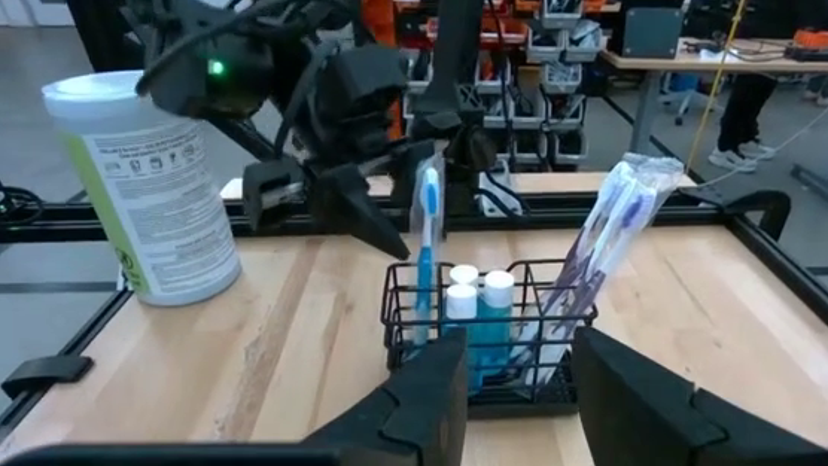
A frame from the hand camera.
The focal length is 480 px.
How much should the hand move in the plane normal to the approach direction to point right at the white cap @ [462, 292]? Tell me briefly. Move 19 millimeters to the left and 88 millimeters down.
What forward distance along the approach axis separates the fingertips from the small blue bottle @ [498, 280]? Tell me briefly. I'd say 238 millimeters.
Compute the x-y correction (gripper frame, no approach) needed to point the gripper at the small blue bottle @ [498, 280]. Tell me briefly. Move 8 millimeters to the right and 84 millimeters down.
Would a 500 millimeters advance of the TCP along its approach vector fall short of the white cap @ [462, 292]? no
